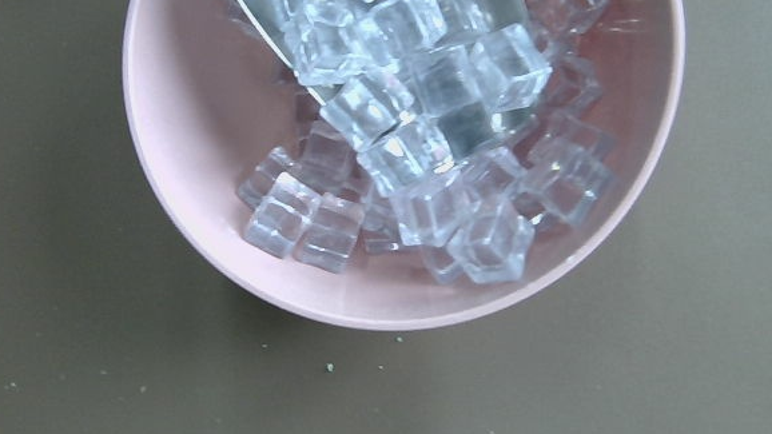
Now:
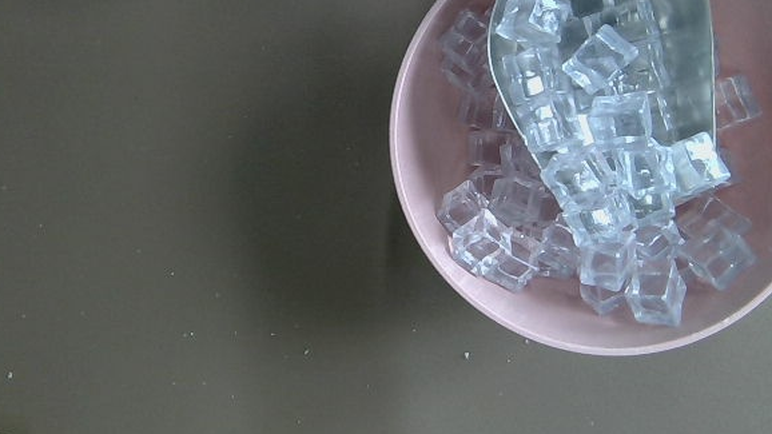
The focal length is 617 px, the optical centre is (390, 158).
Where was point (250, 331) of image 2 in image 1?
[77, 373]
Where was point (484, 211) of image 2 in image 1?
[281, 175]
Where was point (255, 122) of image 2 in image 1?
[61, 126]
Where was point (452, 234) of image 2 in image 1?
[254, 211]
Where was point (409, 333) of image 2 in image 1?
[261, 349]
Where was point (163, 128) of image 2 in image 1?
out of view
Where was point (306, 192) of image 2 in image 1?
[125, 198]
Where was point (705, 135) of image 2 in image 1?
[518, 28]
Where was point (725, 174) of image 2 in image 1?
[544, 70]
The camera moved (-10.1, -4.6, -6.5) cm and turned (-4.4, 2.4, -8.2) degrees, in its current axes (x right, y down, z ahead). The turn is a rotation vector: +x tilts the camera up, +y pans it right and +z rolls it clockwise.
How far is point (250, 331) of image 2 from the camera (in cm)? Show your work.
Same point in image 1: (77, 373)
Lens distortion: small
With the camera's turn undone = (77, 373) rotated by (4.4, -2.4, 8.2) degrees = (26, 277)
Disparity in x = 26 - 250 = -224 px
Pixels from centre = 26 - 390 = -364 px
Depth = (focal length * move right - pixels from centre * move ahead) / disparity = (617 * (-10.1) - (-364) * (-6.5)) / (-224) = (-6231.7 - 2366) / (-224) = -8597.7 / (-224) = 38.4 cm
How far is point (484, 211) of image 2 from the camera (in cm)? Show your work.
Same point in image 1: (281, 175)
Lens distortion: small
With the camera's turn undone = (281, 175) rotated by (4.4, -2.4, 8.2) degrees = (256, 110)
Disparity in x = 256 - 484 = -228 px
Pixels from centre = 256 - 390 = -134 px
Depth = (focal length * move right - pixels from centre * move ahead) / disparity = (617 * (-10.1) - (-134) * (-6.5)) / (-228) = (-6231.7 - 871) / (-228) = -7102.7 / (-228) = 31.2 cm
